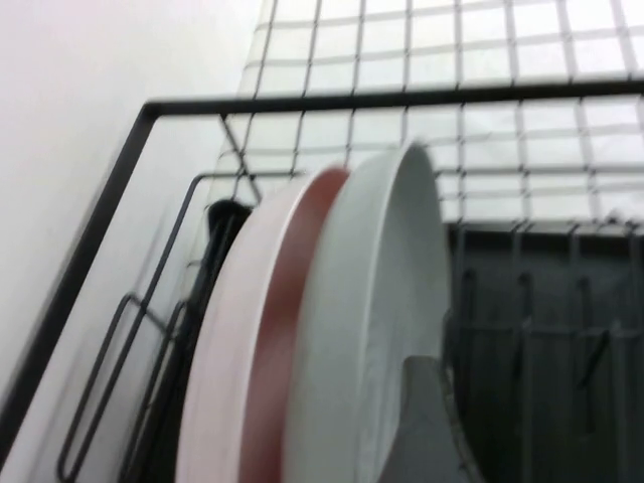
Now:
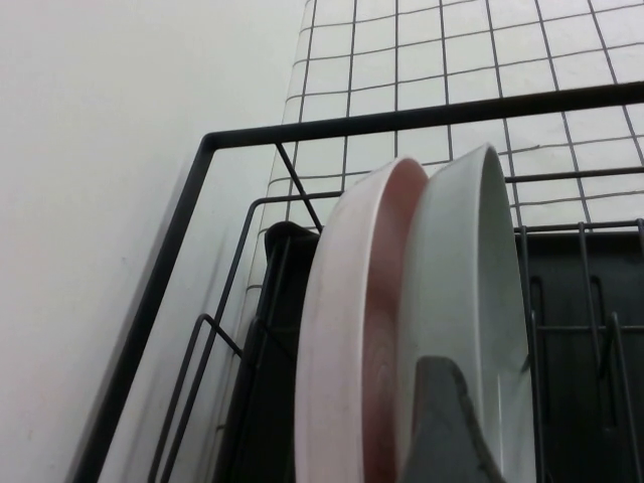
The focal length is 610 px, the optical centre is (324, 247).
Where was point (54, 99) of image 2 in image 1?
out of view
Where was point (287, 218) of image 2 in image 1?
[234, 194]
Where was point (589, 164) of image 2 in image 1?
[536, 158]
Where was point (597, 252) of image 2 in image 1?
[532, 248]
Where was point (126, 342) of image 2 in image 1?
[44, 320]
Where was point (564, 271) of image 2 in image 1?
[498, 265]
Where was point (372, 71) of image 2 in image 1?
[335, 45]
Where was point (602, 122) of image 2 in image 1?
[554, 117]
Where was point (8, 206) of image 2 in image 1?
out of view
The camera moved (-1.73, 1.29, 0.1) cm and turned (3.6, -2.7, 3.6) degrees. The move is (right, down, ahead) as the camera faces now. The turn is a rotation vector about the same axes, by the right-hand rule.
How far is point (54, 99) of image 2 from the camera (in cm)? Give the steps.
Same point in image 1: out of view, so can't triangulate
Estimated depth ≈ 22.5 cm
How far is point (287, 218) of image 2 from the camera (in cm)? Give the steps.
Same point in image 1: (234, 194)
Lens distortion: small
With the camera's turn undone = (234, 194) rotated by (-3.6, 2.7, -3.6) degrees = (262, 237)
Parallax in x = 262 - 287 = -25 px
Pixels from centre = 262 - 324 = -62 px
Depth = (focal length × move right - pixels from centre × move ahead) / parallax = (610 × (-1.73) - (-62) × 0.1) / (-25) = (-1055.3 - (-6.2)) / (-25) = -1049.1 / (-25) = 42.0 cm
